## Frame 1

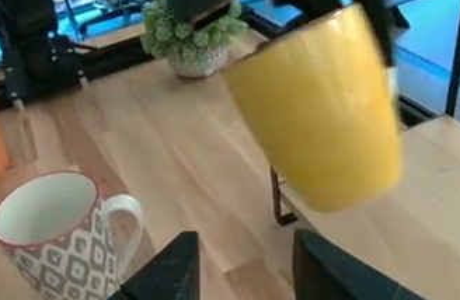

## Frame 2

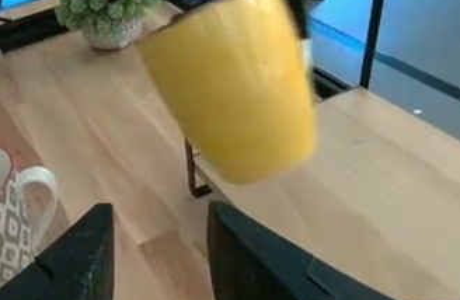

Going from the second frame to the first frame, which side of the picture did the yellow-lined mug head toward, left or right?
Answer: right
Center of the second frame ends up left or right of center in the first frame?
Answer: right
